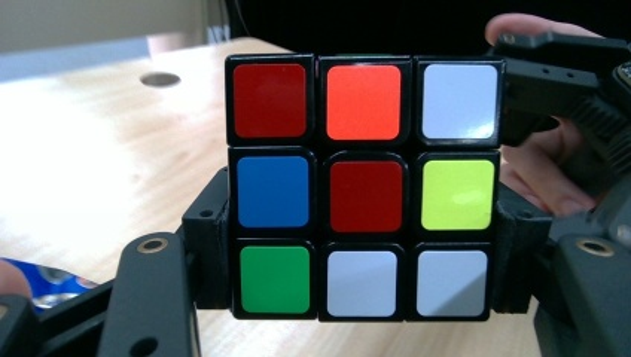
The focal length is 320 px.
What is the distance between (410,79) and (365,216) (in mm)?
31

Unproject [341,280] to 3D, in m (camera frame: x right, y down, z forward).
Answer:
(0.006, 0.023, 0.073)

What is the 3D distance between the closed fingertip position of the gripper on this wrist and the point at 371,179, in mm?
41

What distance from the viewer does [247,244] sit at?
0.07 m

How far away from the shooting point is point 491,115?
0.07m

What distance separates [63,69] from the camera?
1364 mm

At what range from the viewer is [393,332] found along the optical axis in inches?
7.50

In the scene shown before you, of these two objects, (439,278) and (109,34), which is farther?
(109,34)

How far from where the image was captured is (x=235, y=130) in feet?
0.23

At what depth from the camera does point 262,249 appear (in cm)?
7.3

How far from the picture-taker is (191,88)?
0.42m

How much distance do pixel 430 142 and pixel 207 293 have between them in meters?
0.06

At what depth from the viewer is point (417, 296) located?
73 mm

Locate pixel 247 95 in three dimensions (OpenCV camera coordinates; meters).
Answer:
(-0.014, -0.018, 0.069)

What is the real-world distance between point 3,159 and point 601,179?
1.356 feet

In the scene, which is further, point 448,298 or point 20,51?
point 20,51

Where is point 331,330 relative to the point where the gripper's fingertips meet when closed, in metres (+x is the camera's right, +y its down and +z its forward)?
(-0.001, 0.086, 0.075)

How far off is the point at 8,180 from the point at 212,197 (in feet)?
0.89

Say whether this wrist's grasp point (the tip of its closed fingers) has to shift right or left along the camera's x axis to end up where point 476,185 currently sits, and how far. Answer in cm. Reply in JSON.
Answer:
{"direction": "right", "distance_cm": 2.5}

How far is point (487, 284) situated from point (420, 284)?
15mm

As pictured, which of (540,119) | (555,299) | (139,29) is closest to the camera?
(555,299)

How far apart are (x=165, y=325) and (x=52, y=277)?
16.7 centimetres

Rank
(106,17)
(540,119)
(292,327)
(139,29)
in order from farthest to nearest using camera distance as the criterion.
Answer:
(139,29) → (106,17) → (292,327) → (540,119)

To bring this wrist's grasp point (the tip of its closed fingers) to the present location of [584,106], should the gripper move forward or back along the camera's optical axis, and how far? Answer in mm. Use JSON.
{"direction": "forward", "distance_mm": 27}

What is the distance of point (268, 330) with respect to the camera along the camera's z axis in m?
0.18

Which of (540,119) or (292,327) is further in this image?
(292,327)

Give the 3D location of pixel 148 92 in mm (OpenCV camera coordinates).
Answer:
(-205, -105, 394)
